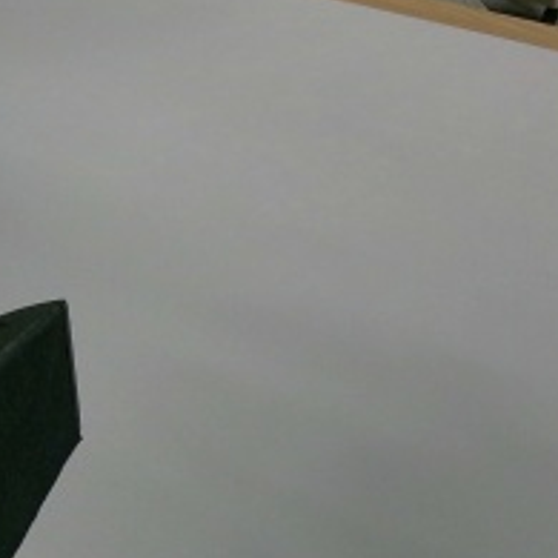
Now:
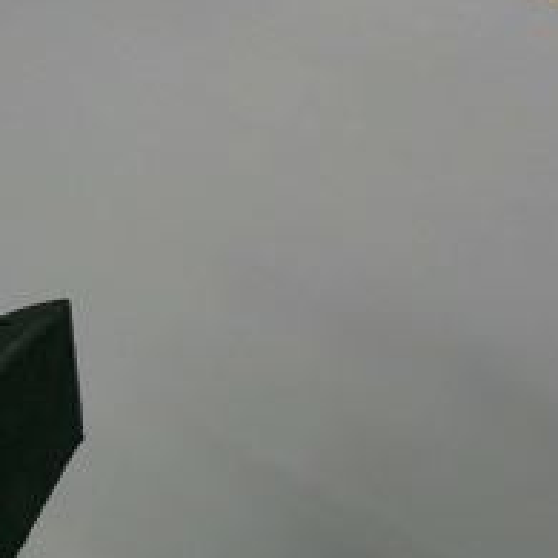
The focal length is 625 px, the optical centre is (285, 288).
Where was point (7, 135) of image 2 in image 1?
out of view
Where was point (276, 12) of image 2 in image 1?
[164, 42]
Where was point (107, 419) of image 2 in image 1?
out of view
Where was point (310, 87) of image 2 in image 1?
[197, 115]
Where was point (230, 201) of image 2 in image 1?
[113, 233]
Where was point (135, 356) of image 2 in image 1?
hidden
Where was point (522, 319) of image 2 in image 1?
[397, 331]
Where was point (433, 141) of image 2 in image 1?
[316, 163]
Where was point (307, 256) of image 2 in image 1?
[189, 283]
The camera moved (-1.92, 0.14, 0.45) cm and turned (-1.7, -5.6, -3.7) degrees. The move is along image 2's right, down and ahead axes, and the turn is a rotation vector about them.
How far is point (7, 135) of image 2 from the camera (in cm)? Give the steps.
Match in image 1: out of view, so can't triangulate
Depth by eye ≈ 25.7 cm
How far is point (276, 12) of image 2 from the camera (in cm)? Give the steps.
Match in image 1: (164, 42)
Lens distortion: small
Without the rotation = (164, 42) rotated by (1.7, 5.6, 3.7) degrees = (242, 18)
Parallax in x = 242 - 276 = -34 px
Pixels from centre = 242 - 285 = -43 px
Depth = (focal length × move right - pixels from centre × move ahead) / parallax = (625 × (-1.92) - (-43) × 0.45) / (-34) = (-1200 - (-19.35)) / (-34) = -1180.65 / (-34) = 34.7 cm
